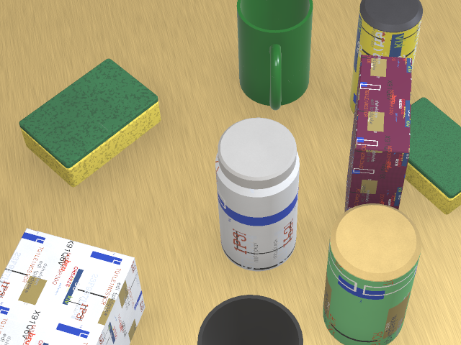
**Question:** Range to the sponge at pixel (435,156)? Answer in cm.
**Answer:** around 87.0 cm

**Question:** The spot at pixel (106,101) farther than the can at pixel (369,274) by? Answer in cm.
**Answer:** around 20.9 cm

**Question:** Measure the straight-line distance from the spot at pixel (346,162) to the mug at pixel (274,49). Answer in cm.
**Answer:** around 12.4 cm

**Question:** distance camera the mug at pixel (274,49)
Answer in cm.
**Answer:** around 87.3 cm

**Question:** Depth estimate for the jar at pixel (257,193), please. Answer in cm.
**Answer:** around 74.7 cm

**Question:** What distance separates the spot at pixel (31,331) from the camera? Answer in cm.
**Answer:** around 72.7 cm

